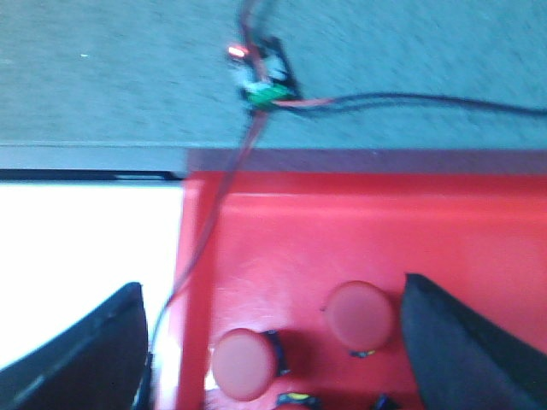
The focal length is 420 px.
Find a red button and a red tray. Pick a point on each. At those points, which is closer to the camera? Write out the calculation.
Red button: pixel (244, 363), depth ≈ 22.9 cm
Red tray: pixel (295, 235), depth ≈ 32.5 cm
Compare the depths: 22.9 < 32.5
Closer: red button
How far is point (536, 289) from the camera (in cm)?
29.4
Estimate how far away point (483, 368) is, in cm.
7.4
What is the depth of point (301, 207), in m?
0.329
